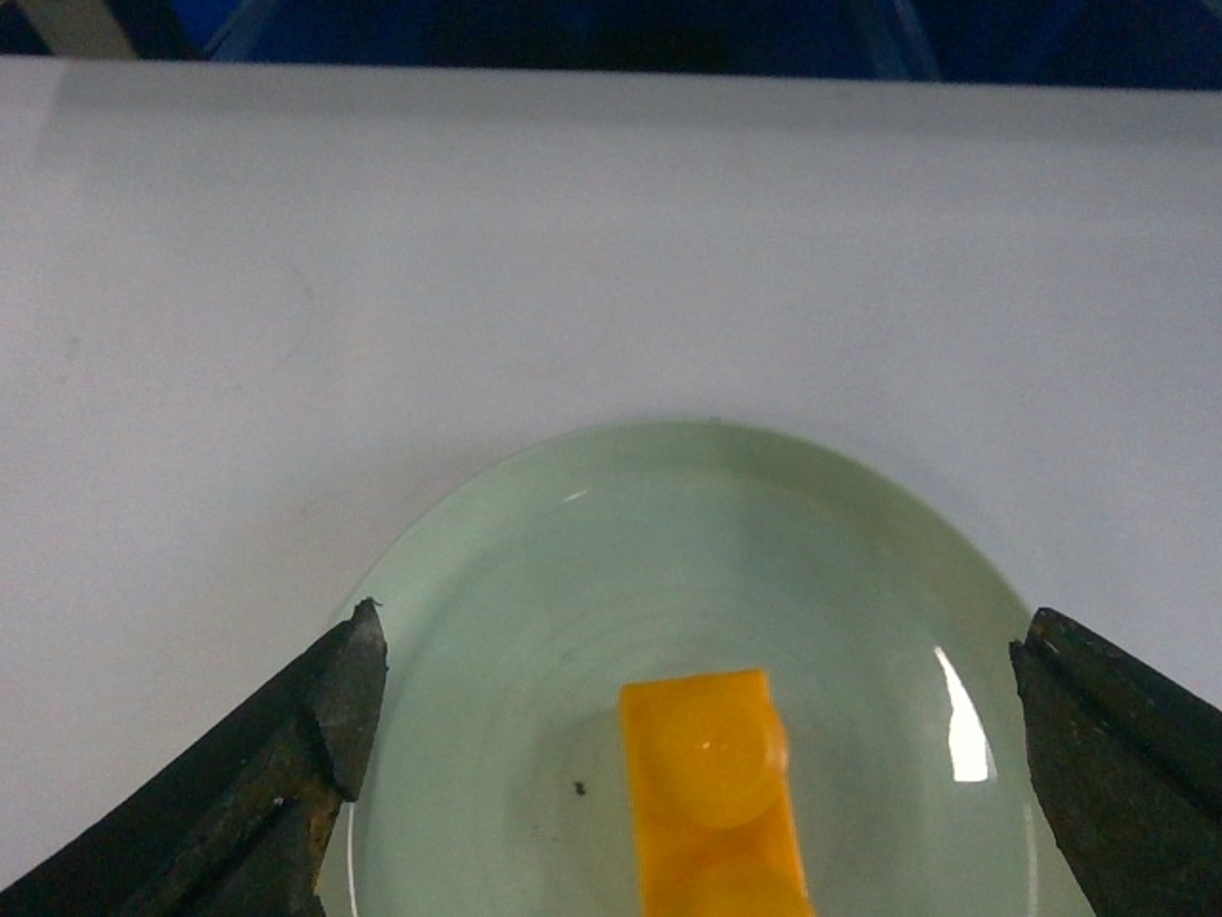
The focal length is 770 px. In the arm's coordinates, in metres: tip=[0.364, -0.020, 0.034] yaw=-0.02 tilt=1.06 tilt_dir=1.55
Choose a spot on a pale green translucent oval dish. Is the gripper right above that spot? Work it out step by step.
Pale green translucent oval dish: at (617, 554)
Spot straight below the gripper: (682, 723)
Error right in the image: about -0.012 m
Error up in the image: about 0.055 m
Image right, in the arm's axes = (cos(yaw), sin(yaw)) = (cos(-0.02), sin(-0.02)) = (1.000, -0.020)
Image up, in the arm's axes = (-sin(yaw), cos(yaw)) = (0.020, 1.000)
Move = error right * image right + error up * image up = -0.012 * (1.000, -0.020) + 0.055 * (0.020, 1.000) = (-0.011, 0.055) m
Target = tip + move = (0.364, -0.020) + (-0.011, 0.055) = (0.353, 0.035) m
Length of the move = sqrt((-0.011)^2 + 0.055^2) = 0.056 m
Lined up (within 0.02 m)? 0.056 >= 0.02, so no
